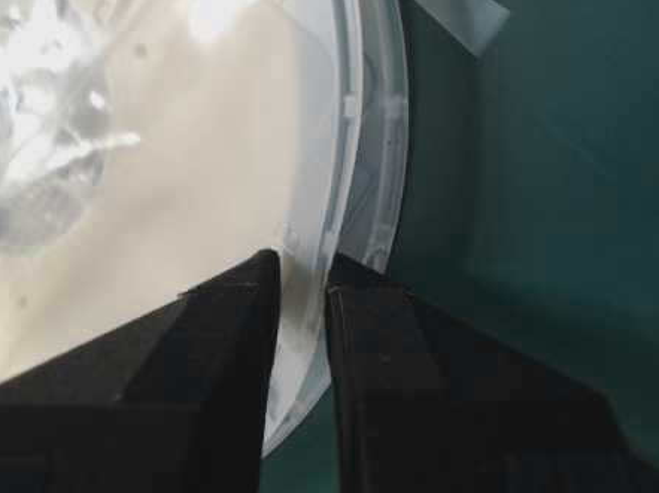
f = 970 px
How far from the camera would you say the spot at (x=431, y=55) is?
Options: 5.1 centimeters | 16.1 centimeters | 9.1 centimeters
16.1 centimeters
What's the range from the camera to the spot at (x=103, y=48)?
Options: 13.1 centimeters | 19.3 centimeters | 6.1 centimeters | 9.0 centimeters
19.3 centimeters
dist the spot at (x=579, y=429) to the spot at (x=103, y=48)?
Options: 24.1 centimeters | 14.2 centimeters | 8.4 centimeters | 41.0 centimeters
14.2 centimeters
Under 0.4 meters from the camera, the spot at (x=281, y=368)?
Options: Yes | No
Yes
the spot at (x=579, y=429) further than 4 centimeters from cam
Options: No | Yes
Yes
